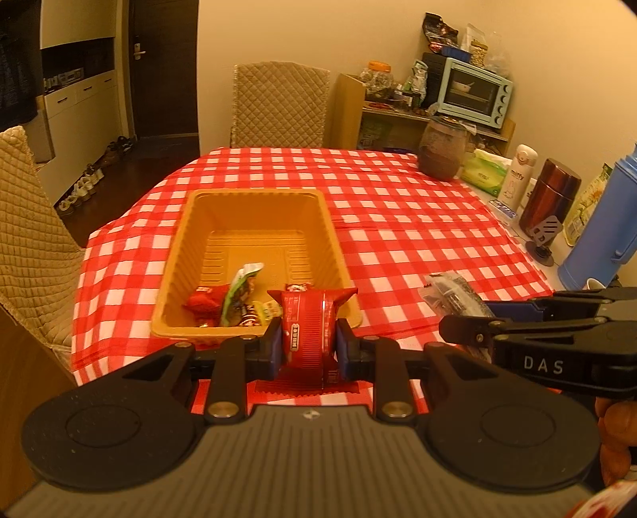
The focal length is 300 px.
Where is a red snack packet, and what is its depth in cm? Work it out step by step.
Pixel: (309, 325)
Edge pixels: (308, 290), (308, 393)
Size in pixels = 393 − 290 = 103 px
Actual size ≈ 5.0 cm
Depth = focal length × actual size / size in pixels = 300 × 5.0 / 103 = 14.6 cm
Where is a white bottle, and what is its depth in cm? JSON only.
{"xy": [520, 175], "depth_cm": 60.1}
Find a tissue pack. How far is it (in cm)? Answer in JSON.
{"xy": [488, 173], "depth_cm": 73.0}
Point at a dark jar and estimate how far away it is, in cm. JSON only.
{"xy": [442, 152], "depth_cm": 69.6}
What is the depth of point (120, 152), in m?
2.37
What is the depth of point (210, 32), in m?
1.11
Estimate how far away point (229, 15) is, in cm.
107.1
